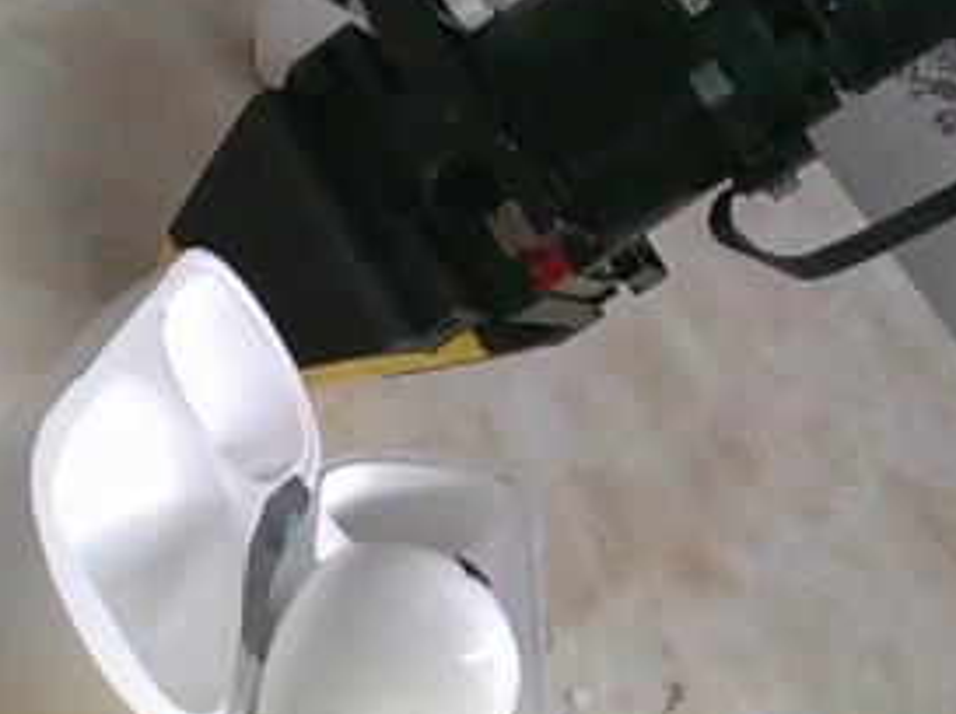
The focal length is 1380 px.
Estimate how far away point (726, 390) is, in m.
0.505
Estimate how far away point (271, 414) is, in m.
0.111
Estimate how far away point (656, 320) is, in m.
0.502
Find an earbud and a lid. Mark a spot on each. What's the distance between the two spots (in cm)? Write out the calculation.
Earbud: at (393, 666), depth ≈ 7.9 cm
Lid: at (106, 544), depth ≈ 8.1 cm
Offset across the image ≈ 1.8 cm
Depth offset = 8.1 − 7.9 = 0.2 cm
Straight-line distance = √(offset across the image² + depth offset²) = √(1.8² + 0.2²) = 1.8 cm
